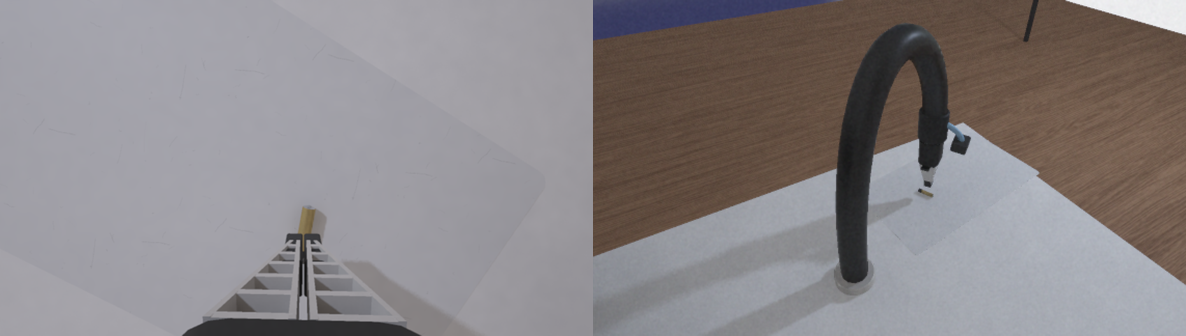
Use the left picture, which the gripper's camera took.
If you measured straight from pixel 200,150 to the battery at 306,222 with a ruler, what would you get in centimetres? Just the number.
=> 9.9
Looking at this photo, what's the depth of the battery at 306,222 in centimetres? Just the number.
=> 16.5
Let me know the depth of pixel 301,121. In centimetres, please. Just the number.
=> 16.8
Pixel 115,143 to pixel 364,27, how far in centimetres? Just the number.
=> 20.7
